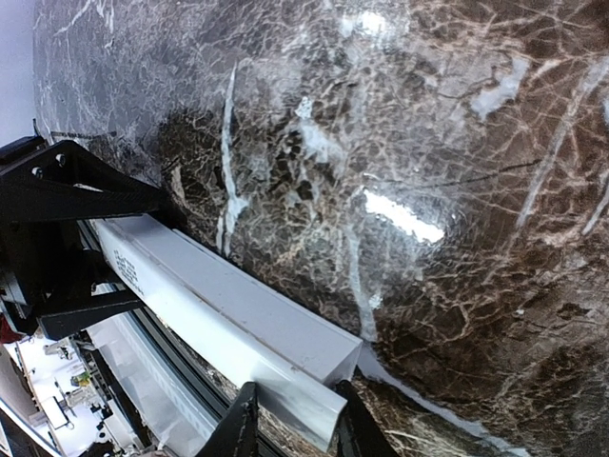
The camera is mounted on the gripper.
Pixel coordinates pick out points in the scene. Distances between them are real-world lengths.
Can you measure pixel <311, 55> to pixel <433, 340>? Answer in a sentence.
A straight line from pixel <311, 55> to pixel <433, 340> would be 80 mm long.

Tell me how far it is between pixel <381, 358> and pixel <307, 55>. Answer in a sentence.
Pixel <307, 55> lies at a distance from pixel <381, 358> of about 88 mm.

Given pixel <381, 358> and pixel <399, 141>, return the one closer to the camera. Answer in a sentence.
Pixel <381, 358> and pixel <399, 141> differ in depth, and the closer of them is pixel <399, 141>.

